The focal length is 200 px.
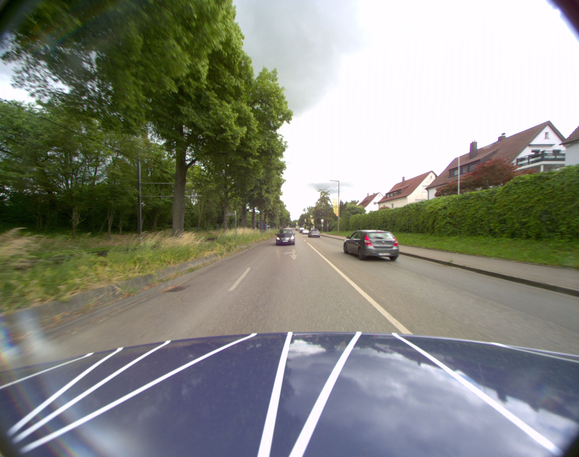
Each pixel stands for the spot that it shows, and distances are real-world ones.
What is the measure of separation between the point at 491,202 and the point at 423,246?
4487 millimetres

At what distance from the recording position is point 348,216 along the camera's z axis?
1606 inches

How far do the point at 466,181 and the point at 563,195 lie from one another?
9.82 m

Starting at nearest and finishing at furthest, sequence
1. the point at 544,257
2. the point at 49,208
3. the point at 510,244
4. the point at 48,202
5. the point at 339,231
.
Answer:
1. the point at 544,257
2. the point at 510,244
3. the point at 48,202
4. the point at 49,208
5. the point at 339,231

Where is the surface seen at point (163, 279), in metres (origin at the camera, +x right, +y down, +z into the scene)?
(-3.90, 1.50, 6.22)

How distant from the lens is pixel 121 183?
69.2ft

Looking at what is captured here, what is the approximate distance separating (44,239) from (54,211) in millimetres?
4381

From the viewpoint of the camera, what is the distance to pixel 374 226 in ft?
92.4

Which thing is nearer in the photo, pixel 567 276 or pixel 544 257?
pixel 567 276

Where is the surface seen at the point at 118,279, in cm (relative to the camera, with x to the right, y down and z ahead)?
(-455, 129, 538)

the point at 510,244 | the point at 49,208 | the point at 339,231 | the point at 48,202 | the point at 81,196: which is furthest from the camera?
the point at 339,231

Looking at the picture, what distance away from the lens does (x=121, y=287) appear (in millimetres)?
4907

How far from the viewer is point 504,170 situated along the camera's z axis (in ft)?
52.0

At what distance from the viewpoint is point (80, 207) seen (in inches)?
738

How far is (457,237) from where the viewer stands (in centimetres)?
1346

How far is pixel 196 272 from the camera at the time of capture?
771 cm

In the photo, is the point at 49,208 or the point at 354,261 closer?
the point at 354,261

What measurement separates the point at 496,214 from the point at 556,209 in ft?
8.56

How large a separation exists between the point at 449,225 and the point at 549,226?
4922 mm

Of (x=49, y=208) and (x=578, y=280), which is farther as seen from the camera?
(x=49, y=208)

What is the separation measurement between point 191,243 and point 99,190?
18.4m

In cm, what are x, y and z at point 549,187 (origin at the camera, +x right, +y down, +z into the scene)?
(1126, -186, 886)

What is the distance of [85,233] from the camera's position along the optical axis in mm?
21260
